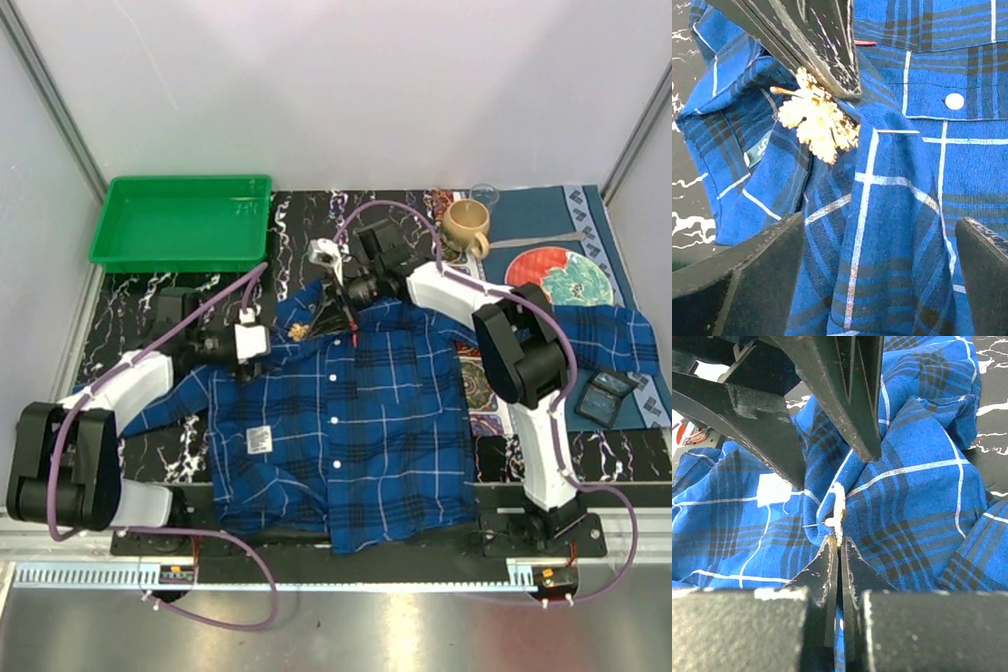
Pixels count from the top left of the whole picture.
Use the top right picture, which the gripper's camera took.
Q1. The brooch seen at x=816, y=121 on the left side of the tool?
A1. yep

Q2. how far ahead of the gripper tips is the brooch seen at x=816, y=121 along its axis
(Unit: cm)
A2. 2.6 cm

